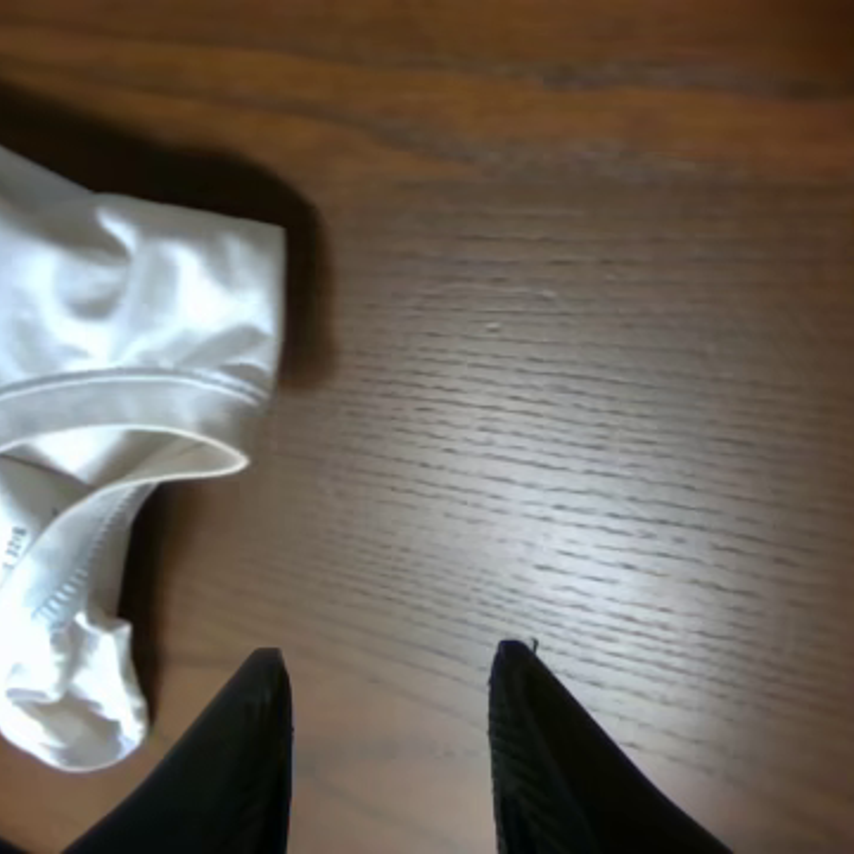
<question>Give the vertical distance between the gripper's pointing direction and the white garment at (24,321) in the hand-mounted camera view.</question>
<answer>up 0.7 cm</answer>
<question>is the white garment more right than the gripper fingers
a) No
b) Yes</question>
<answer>a</answer>
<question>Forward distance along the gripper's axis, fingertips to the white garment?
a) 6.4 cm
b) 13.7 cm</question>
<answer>b</answer>
